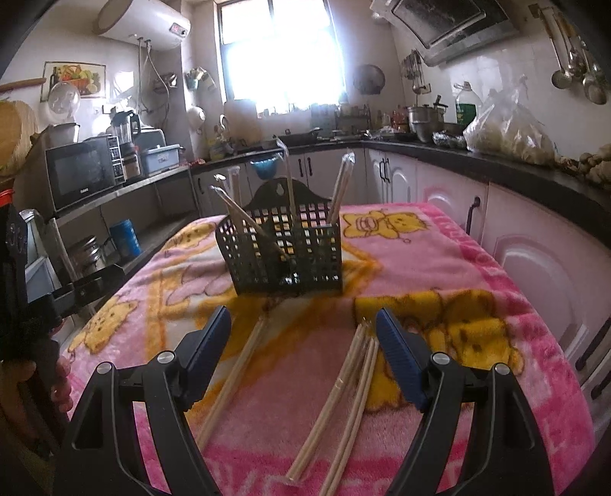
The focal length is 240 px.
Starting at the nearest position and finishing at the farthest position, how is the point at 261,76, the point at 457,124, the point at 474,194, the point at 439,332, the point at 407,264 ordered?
the point at 439,332 < the point at 407,264 < the point at 474,194 < the point at 457,124 < the point at 261,76

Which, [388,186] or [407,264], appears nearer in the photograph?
[407,264]

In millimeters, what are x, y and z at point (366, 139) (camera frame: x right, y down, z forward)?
(445, -792, 1497)

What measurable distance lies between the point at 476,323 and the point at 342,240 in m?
0.316

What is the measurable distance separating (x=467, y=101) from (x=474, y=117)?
10.0cm

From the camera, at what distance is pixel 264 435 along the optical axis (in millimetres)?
160

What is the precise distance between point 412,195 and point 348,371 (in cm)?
77.0

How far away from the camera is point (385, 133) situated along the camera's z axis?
1480mm

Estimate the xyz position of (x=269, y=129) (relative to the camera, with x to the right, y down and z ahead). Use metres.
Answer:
(-0.311, -1.098, 1.896)

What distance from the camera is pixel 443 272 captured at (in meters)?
0.330

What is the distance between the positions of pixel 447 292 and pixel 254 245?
27.2 centimetres

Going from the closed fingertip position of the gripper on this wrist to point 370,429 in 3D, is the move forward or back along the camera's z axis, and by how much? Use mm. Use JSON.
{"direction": "forward", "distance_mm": 23}

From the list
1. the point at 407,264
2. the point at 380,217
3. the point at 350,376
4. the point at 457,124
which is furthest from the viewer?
the point at 457,124

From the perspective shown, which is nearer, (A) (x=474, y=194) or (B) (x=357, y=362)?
(B) (x=357, y=362)

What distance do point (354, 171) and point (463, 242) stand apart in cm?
122.8

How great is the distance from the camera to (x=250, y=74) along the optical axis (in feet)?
5.673

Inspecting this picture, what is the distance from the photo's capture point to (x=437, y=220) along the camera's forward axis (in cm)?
51.8

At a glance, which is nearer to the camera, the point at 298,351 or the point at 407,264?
the point at 298,351

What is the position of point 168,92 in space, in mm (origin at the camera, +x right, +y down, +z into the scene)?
(-1107, -1297, 1341)

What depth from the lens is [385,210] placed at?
61.9cm

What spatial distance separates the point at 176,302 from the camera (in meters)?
0.358

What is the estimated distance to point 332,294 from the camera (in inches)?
13.05

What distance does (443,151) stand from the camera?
475 millimetres

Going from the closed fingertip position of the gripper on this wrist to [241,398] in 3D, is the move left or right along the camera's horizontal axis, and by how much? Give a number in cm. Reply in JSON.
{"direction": "left", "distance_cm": 6.4}

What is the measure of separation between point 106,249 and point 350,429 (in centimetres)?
146.4

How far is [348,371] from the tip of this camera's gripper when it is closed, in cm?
12.8

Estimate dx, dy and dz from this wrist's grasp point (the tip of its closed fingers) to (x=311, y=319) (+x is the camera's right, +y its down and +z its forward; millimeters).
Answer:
(8, 51, 160)
